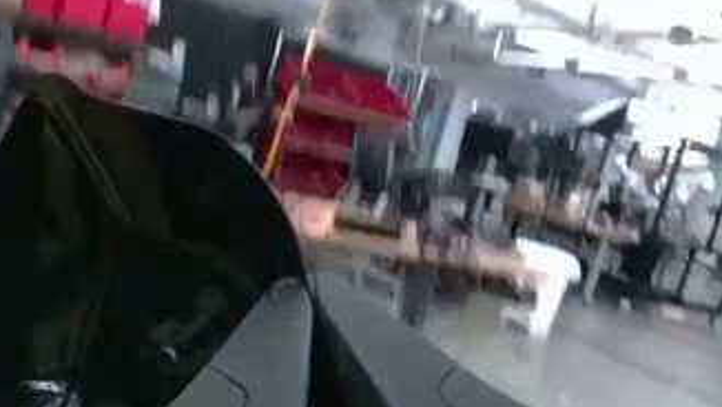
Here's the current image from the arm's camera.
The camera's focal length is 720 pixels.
**Question:** Distance from camera to the sixth plate at <100, 277>: does it exceed 0.1 m? Yes or no?
**Answer:** Yes.

**Question:** How much is the distance from the point at <302, 5> to the sixth plate at <100, 277>? Answer in a sentence.
**Answer:** Measured in 3D, the distance from the point at <302, 5> to the sixth plate at <100, 277> is 4.82 m.

**Question:** What's the camera depth reading for the point at <712, 80>? Tell me briefly.
**Answer:** The point at <712, 80> sits 5.50 m from the camera.

**Question:** In this picture, how far from the camera is the point at <479, 47>? Answer in a sentence.
**Answer:** In this image, the depth of the point at <479, 47> is roughly 5.29 m.

**Question:** How far away from the viewer does the point at <282, 45> sit? Answer in a sentence.
**Answer:** By my estimate, the point at <282, 45> is 4.75 m from the camera.

**Question:** the point at <302, 5> vs the point at <583, 217>, which is further away
Answer in a sentence.
**Answer:** Of the point at <302, 5> and the point at <583, 217>, the more distant from the viewpoint is the point at <583, 217>.

**Question:** Quick one: depth of the point at <69, 217>? Answer in a sentence.
**Answer:** The distance between the camera and the point at <69, 217> comes out to 0.14 m.

**Question:** Work out how far the point at <716, 195> is from the camera's viewpoint. Answer in a sentence.
**Answer:** Looking through the camera, the point at <716, 195> is about 5.55 m away.

